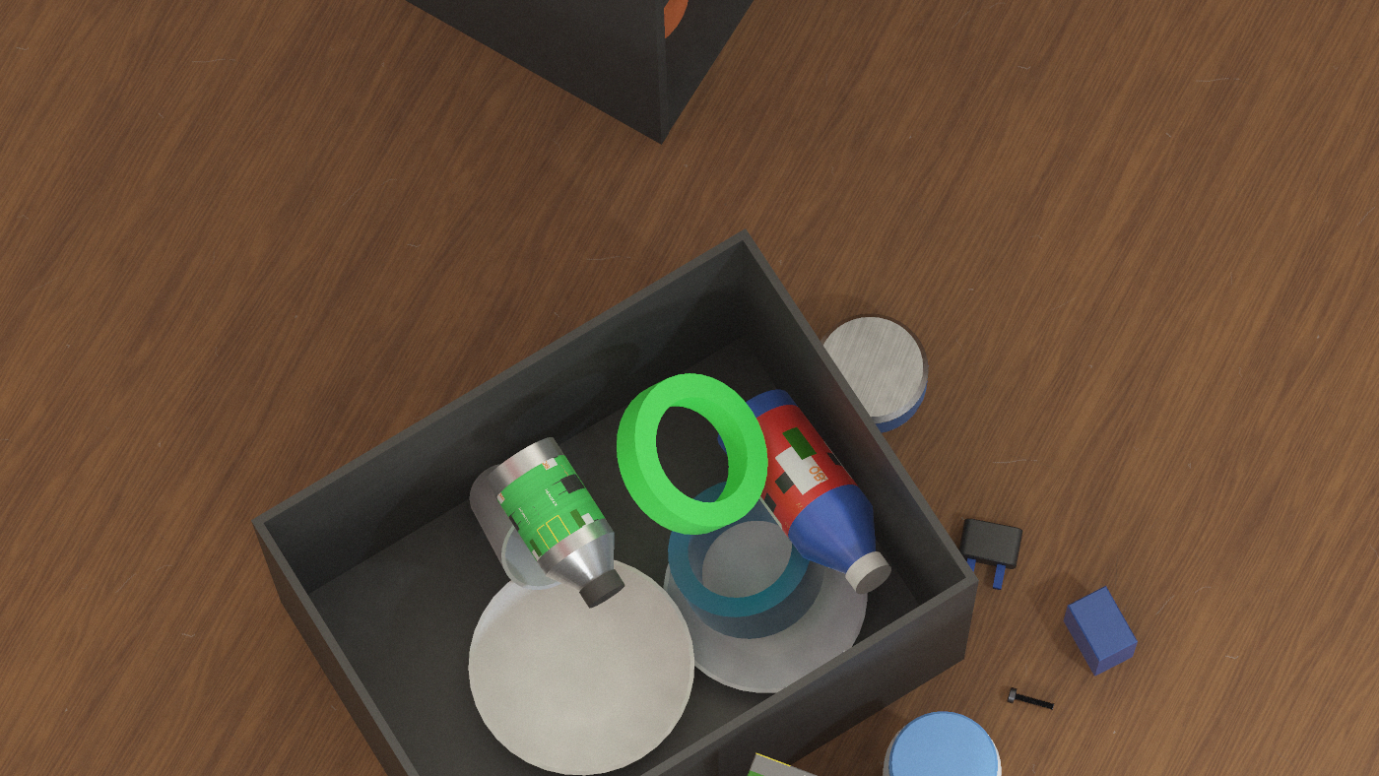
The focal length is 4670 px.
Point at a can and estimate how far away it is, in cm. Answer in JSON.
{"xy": [881, 365], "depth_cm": 342.5}
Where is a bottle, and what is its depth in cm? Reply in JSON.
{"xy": [816, 495], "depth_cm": 327.2}
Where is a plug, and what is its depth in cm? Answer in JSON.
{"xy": [991, 546], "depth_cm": 340.4}
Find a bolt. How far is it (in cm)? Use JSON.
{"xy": [1027, 699], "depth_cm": 337.6}
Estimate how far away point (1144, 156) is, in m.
3.510
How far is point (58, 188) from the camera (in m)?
3.511
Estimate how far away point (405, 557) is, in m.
3.419
